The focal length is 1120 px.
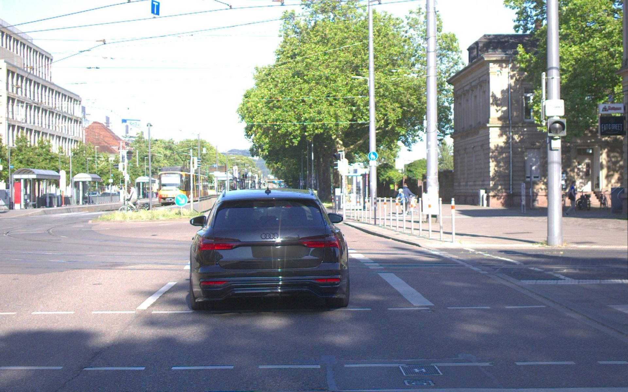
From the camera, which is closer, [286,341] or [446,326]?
[286,341]

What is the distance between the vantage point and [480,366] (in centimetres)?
918

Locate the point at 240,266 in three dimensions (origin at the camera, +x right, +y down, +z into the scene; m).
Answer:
(-0.77, 0.80, 12.07)

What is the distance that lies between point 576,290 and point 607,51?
161 ft

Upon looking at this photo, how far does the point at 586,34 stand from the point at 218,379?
5689 centimetres

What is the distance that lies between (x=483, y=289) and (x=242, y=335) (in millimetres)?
5239

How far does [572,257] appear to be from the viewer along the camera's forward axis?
21.2 meters

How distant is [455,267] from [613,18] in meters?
46.2

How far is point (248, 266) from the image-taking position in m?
12.1

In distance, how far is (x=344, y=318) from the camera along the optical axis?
12342 mm

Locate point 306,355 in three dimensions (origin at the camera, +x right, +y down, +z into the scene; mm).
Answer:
(-43, 1444, 9927)

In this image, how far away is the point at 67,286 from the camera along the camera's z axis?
16527 mm

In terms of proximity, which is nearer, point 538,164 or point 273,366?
point 273,366

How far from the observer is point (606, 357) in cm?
966

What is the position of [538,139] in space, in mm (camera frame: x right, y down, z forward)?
(14704, -3394, 72728)

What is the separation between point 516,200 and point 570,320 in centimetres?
6165

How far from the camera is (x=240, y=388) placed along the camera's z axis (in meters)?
8.35

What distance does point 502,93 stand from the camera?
72886mm

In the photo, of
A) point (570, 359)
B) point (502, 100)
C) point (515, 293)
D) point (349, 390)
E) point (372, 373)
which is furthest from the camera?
point (502, 100)

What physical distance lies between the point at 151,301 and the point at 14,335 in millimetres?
3301

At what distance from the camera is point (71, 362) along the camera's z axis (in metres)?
9.53

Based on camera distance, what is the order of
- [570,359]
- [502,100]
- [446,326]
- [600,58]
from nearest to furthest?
[570,359] < [446,326] < [600,58] < [502,100]

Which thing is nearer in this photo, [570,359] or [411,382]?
[411,382]
